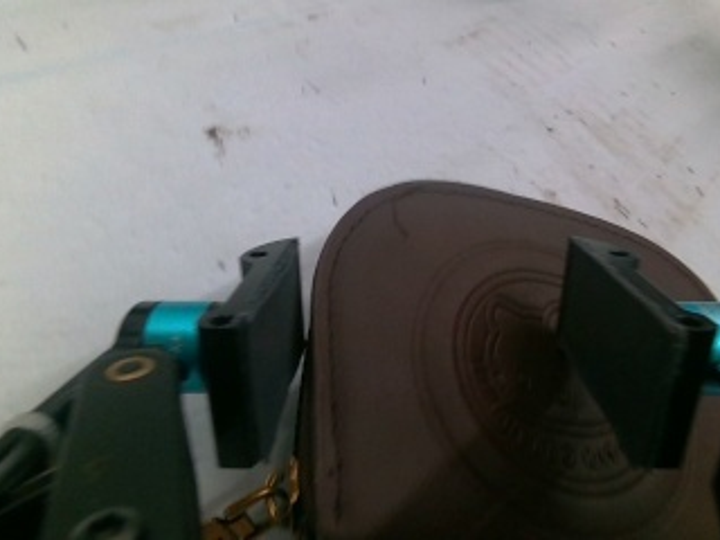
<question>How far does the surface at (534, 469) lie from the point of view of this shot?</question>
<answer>9.5 centimetres.</answer>
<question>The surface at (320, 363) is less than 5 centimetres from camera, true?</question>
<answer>No.</answer>
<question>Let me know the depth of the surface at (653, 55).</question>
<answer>26.3 centimetres.</answer>
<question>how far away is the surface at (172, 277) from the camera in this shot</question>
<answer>11.7 centimetres.</answer>
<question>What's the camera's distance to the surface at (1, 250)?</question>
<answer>11.0 centimetres.</answer>
